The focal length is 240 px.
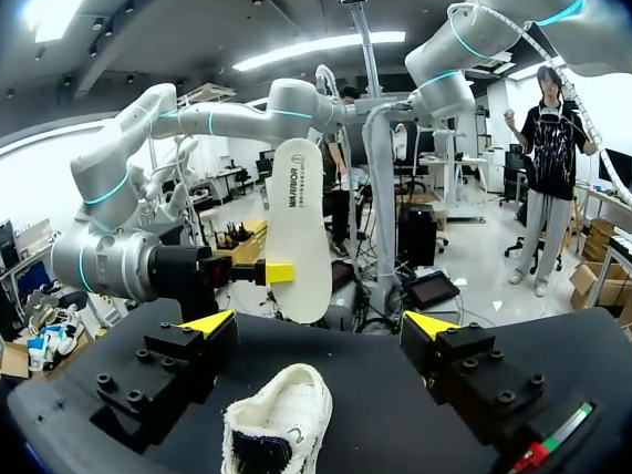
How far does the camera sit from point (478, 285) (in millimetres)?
1493

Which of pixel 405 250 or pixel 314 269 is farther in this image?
pixel 405 250

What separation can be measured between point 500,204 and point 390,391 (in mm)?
4163

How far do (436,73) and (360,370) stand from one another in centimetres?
59.8

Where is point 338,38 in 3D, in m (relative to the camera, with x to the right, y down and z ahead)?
(0.262, -2.494, 2.143)

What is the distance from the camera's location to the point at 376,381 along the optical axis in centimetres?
27.2

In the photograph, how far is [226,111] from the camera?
1.640 feet

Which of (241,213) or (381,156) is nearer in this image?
(381,156)

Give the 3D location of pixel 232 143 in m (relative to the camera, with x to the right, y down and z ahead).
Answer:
(-2.387, -2.664, 6.028)

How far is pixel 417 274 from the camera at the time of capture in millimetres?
1240

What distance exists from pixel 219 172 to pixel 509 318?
6.564 meters

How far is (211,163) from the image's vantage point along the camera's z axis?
559.3 centimetres

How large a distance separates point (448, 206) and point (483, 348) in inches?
145.62

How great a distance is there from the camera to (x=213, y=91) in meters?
3.769

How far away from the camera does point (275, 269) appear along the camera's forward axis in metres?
0.279

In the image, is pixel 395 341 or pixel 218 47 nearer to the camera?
pixel 395 341

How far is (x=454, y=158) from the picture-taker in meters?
2.991

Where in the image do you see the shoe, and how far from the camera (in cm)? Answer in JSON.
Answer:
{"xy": [276, 431], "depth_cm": 20.6}
